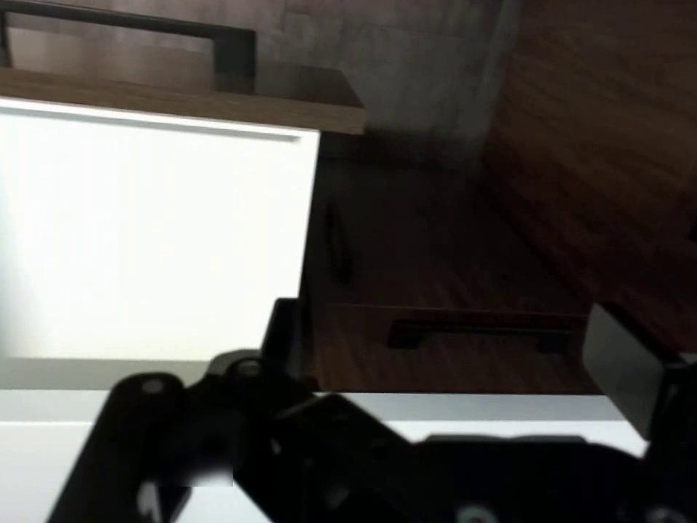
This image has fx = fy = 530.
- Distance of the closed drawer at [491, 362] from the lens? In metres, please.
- 0.611 m.
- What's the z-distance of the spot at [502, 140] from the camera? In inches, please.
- It's 45.4 in away.
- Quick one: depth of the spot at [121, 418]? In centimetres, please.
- Roughly 9.7 cm.
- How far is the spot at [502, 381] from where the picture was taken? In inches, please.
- It's 23.0 in away.
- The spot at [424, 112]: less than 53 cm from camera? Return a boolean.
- false
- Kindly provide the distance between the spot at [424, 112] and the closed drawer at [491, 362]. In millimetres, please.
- Looks like 791 mm.
